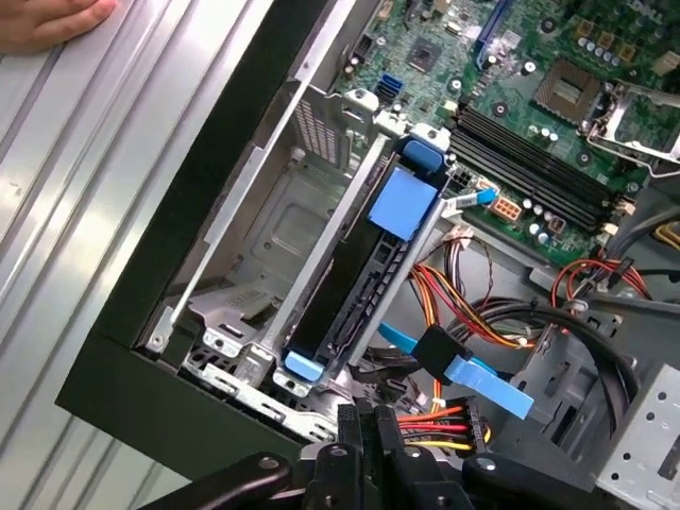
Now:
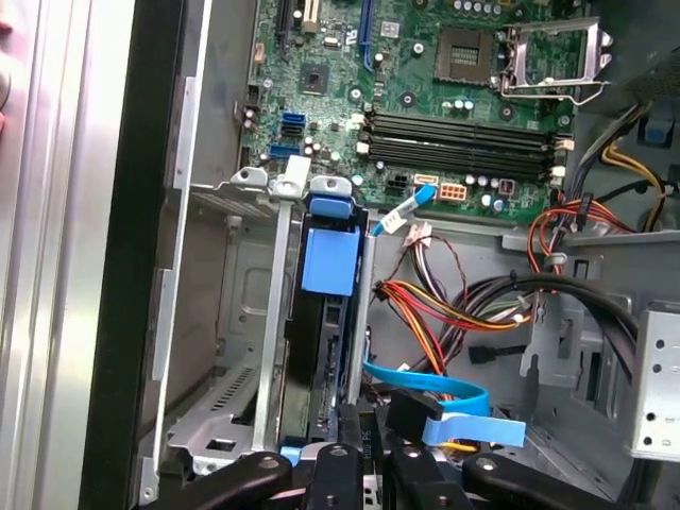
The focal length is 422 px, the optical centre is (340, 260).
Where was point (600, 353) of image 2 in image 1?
[577, 409]
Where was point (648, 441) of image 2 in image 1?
[615, 477]
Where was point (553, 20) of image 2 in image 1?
[661, 92]
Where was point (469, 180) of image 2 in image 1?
[526, 203]
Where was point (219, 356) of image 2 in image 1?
[233, 271]
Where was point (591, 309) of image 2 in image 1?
[595, 357]
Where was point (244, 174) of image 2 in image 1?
[358, 94]
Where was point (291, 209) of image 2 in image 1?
[385, 144]
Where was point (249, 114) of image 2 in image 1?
[353, 61]
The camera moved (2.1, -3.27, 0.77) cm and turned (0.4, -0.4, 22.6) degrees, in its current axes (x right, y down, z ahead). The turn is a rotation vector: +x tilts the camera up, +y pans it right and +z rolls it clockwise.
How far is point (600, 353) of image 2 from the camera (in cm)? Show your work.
In image 1: (577, 409)
Lens distortion: small
Without the rotation = (577, 409) rotated by (-0.4, 0.4, -22.6) degrees = (621, 309)
Parallax in y = 309 − 353 = -44 px
Pixels from centre = 309 − 260 = 49 px
Depth = (focal length × move down − pixels from centre × move ahead) / parallax = (422 × (-3.27) − 49 × 0.77) / (-44) = (-1379.94 − 37.73) / (-44) = -1417.67 / (-44) = 32.2 cm
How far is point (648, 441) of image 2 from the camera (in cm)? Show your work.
In image 1: (615, 477)
Lens distortion: small
Without the rotation = (615, 477) rotated by (-0.4, 0.4, -22.6) degrees = (683, 358)
Parallax in y = 358 − 441 = -83 px
Pixels from centre = 358 − 260 = 98 px
Depth = (focal length × move down − pixels from centre × move ahead) / parallax = (422 × (-3.27) − 98 × 0.77) / (-83) = (-1379.94 − 75.46) / (-83) = -1455.4 / (-83) = 17.5 cm
